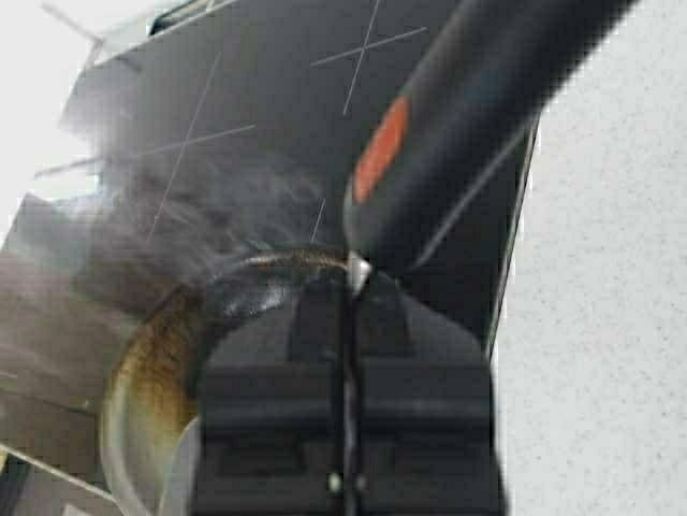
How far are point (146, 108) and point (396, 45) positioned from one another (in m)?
0.332

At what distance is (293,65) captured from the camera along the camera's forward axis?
558mm

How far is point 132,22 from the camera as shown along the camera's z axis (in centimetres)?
82.8

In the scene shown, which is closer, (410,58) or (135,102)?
(410,58)

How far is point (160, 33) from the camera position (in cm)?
75.8

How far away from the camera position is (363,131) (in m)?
0.468

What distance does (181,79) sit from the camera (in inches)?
26.65

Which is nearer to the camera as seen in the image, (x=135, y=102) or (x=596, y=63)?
(x=596, y=63)

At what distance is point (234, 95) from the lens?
597 mm

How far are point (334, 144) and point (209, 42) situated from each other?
0.869ft

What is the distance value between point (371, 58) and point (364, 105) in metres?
0.042

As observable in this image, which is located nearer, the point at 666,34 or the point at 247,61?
the point at 666,34

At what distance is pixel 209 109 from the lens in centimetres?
61.6

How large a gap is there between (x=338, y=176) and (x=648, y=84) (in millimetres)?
202

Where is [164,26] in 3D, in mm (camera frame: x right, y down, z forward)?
(-235, -245, 774)

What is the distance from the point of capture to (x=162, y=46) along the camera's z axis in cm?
74.1

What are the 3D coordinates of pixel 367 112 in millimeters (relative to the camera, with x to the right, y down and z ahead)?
(-4, -90, 472)

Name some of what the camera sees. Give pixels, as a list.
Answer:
- pan (140, 377)
